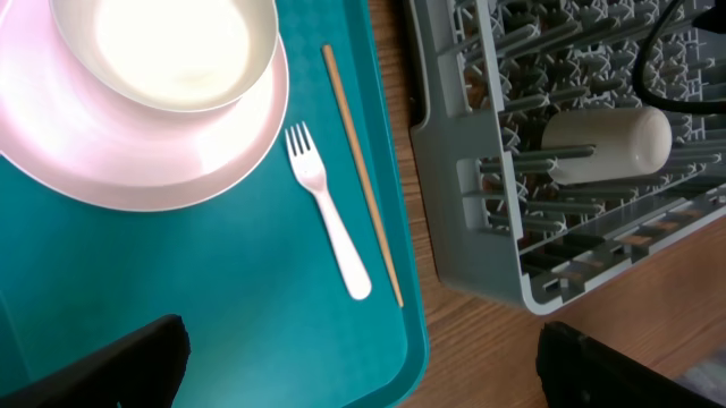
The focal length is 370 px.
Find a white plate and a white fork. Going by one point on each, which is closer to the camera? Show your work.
White plate: pixel (132, 158), depth ≈ 24.9 cm
White fork: pixel (309, 169), depth ≈ 29.8 cm
Comparison: 24.9 < 29.8
Answer: white plate
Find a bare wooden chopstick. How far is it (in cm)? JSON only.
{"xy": [331, 62], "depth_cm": 30.2}
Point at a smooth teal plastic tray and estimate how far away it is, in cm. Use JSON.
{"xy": [222, 262], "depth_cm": 28.1}
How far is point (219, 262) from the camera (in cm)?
28.0
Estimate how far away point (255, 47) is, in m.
0.268
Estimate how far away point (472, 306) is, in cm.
39.5
